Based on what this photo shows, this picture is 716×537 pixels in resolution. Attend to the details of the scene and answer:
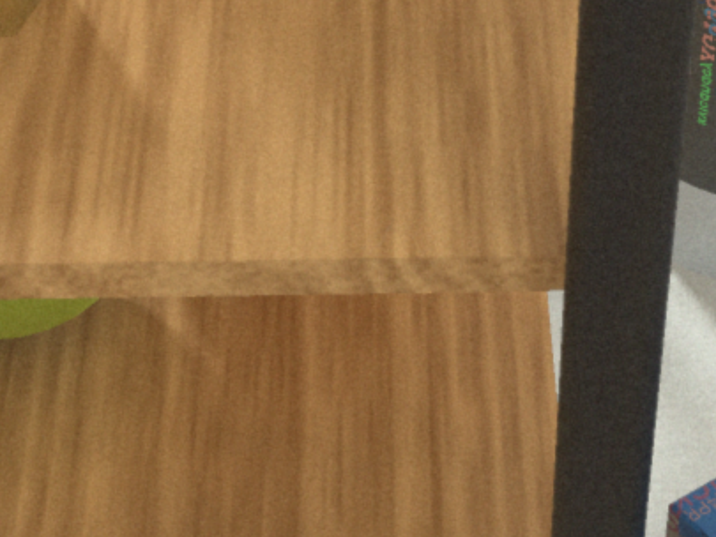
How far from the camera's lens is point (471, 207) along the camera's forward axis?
40.2 cm

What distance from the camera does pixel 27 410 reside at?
556mm

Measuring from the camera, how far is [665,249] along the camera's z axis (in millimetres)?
383

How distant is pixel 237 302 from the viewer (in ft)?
1.911

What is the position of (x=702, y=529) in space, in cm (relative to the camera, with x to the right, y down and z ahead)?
(7.6, 5.7, 48.2)

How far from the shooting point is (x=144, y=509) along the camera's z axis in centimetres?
53.1

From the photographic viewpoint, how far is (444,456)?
0.541 metres

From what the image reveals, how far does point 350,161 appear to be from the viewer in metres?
0.413

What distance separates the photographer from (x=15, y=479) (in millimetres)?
539

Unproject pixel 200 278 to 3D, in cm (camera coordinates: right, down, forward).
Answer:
(-2.9, 0.2, 39.7)

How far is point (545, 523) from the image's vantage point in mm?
525

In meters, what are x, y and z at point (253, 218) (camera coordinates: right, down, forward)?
(-0.019, -0.009, 0.402)
